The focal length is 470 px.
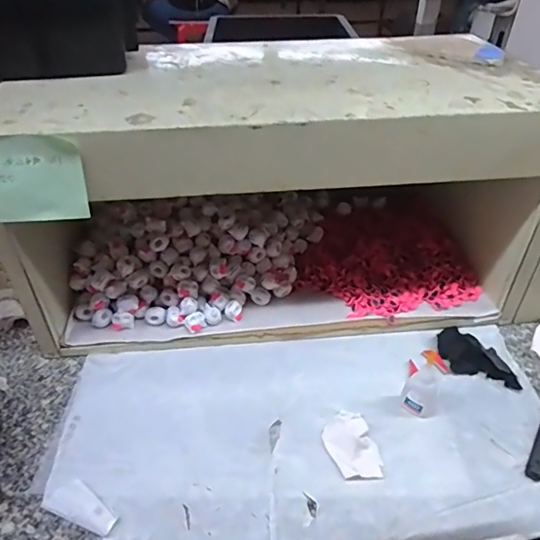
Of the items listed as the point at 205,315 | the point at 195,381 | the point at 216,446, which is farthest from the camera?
the point at 205,315

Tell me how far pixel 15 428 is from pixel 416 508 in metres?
0.414

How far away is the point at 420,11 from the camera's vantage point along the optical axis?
0.930 meters

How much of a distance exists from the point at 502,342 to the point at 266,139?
396 millimetres

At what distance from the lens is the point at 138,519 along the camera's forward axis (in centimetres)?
42.1

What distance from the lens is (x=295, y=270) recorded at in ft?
2.114

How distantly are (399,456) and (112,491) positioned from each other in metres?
0.280

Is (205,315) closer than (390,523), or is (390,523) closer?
(390,523)

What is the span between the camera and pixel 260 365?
0.550 m

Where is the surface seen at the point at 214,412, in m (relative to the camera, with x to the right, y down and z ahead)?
(-0.060, 0.154, 0.502)

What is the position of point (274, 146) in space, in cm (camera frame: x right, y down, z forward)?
(0.4, -11.4, 43.0)

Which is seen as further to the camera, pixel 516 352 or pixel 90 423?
pixel 516 352

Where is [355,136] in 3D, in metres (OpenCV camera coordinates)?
(0.079, -0.123, 0.430)

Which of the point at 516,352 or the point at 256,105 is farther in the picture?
the point at 516,352

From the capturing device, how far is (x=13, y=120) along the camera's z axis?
16.37 inches

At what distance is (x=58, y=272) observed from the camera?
0.657 meters

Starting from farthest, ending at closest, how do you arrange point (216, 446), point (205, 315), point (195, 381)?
point (205, 315)
point (195, 381)
point (216, 446)

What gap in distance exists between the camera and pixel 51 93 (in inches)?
18.42

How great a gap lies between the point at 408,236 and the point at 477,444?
0.332 m

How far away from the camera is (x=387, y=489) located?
43.7cm

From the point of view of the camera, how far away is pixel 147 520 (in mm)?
421

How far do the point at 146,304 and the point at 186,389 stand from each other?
13.3 centimetres

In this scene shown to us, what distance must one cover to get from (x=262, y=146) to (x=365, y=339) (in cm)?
28.3
